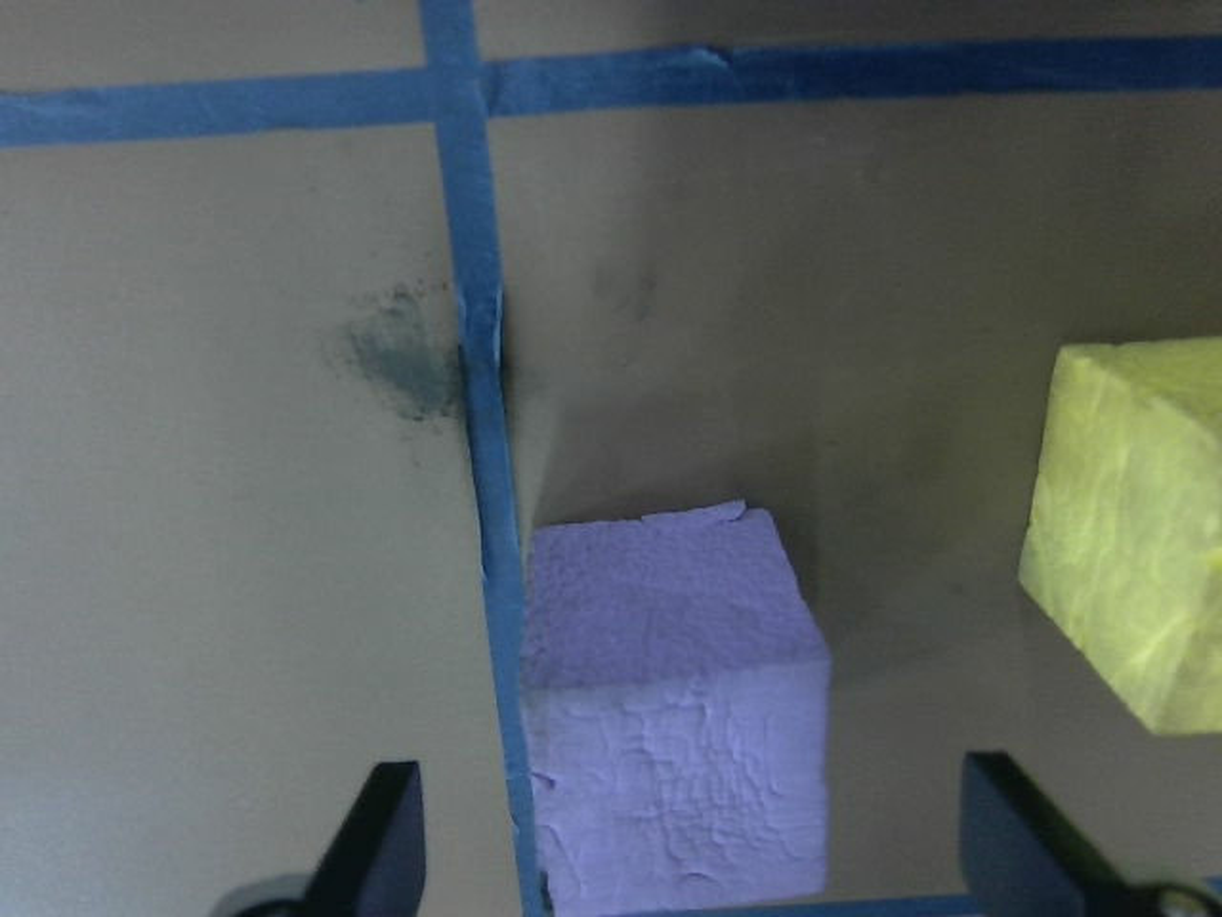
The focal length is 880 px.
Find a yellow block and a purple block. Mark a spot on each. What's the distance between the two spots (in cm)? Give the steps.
Yellow block: pixel (1138, 528), depth ≈ 17.3 cm
Purple block: pixel (671, 705), depth ≈ 15.9 cm
Gap in the image plane ≈ 9.7 cm
Depth gap = 17.3 − 15.9 = 1.4 cm
Distance = √(gap in the image plane² + depth gap²) = √(9.7² + 1.4²) = 9.8 cm
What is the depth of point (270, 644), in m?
0.22
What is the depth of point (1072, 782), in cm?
25.2
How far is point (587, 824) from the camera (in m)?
0.17
